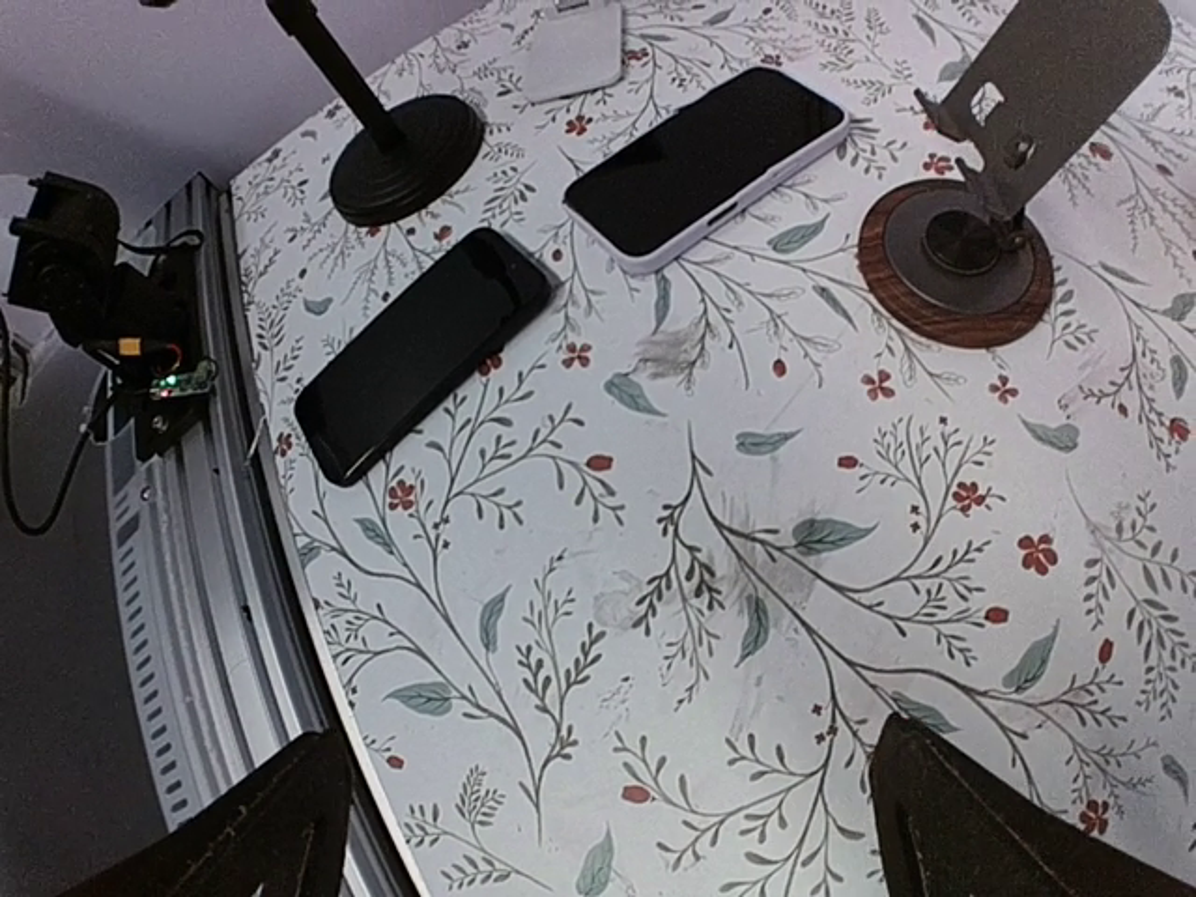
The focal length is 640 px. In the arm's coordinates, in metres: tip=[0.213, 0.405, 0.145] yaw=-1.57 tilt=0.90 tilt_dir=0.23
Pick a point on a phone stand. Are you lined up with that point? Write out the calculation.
Phone stand: pixel (953, 253)
Where the gripper would land, going straight down: (712, 735)
Error right in the picture ~ 0.126 m
Error up in the picture ~ 0.179 m
Picture right, in the arm's axes = (cos(yaw), sin(yaw)) = (cos(-1.57), sin(-1.57)) = (0.001, -1.000)
Picture up, in the arm's axes = (-sin(yaw), cos(yaw)) = (1.000, 0.001)
Move = error right * picture right + error up * picture up = 0.126 * (0.001, -1.000) + 0.179 * (1.000, 0.001) = (0.179, -0.126) m
Target = tip + move = (0.213, 0.405) + (0.179, -0.126) = (0.392, 0.279) m
Length of the move = sqrt(0.179**2 + (-0.126)**2) = 0.219 m
Lined up (within 0.02 m)? 0.219 >= 0.02, so no
